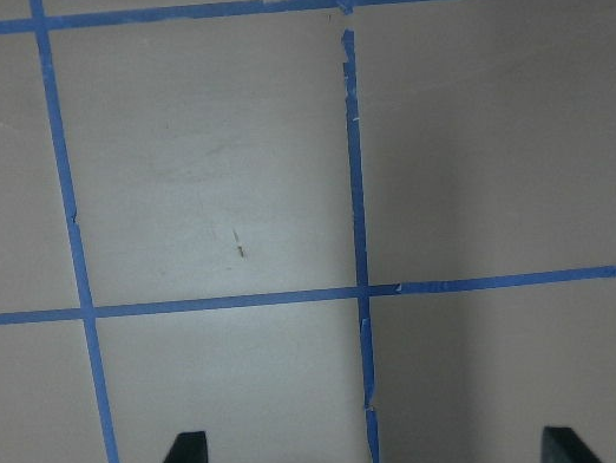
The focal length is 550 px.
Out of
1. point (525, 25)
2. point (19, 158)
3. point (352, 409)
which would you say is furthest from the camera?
point (352, 409)

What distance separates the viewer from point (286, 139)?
1.488ft

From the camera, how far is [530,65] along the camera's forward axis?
0.437 m

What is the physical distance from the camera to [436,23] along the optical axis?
0.433m

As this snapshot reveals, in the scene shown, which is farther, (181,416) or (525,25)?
(181,416)

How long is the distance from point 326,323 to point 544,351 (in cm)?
19.9

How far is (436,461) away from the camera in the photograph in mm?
508

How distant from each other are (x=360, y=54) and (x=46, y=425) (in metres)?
0.432

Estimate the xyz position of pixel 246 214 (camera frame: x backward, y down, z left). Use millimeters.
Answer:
(-466, -14, 52)

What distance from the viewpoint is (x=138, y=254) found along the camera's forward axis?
0.475 m

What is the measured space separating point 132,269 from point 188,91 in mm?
158

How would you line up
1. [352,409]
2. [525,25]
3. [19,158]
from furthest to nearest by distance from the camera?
[352,409], [19,158], [525,25]

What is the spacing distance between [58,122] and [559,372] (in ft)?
1.591

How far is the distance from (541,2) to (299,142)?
220 mm

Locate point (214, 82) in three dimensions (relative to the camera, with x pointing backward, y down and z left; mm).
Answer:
(-446, -120, 75)

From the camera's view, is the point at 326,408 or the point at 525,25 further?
the point at 326,408

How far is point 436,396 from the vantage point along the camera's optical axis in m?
0.495

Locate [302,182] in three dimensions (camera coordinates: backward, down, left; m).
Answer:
(-0.460, -0.041, 0.004)

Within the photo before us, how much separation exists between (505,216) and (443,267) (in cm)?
6.8

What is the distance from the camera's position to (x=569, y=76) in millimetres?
438

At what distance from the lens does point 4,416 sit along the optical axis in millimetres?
506

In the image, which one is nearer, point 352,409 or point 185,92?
point 185,92

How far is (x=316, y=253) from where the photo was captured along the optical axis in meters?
0.472
